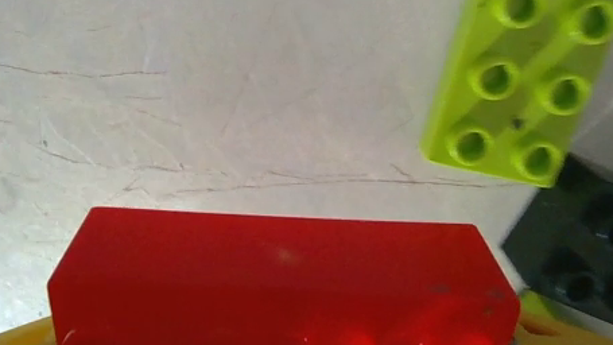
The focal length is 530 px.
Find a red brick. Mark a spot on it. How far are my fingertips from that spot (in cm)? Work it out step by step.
Where the fingertips would meet: pixel (281, 340), depth ≈ 9.3 cm
Red brick: pixel (279, 314), depth ≈ 7.2 cm
Forward = object depth - fingertip depth = 7.2 - 9.3 = -2.1 cm
Right of the fingertips ≈ -0.1 cm
Down from the fingertips ≈ -1.1 cm
Straight-line distance = √(forward² + right² + down²) = √((-2.1)² + (-0.1)² + (-1.1)²) = 2.4 cm
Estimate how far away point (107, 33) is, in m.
0.130
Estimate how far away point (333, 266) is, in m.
0.076
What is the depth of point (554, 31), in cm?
11.3
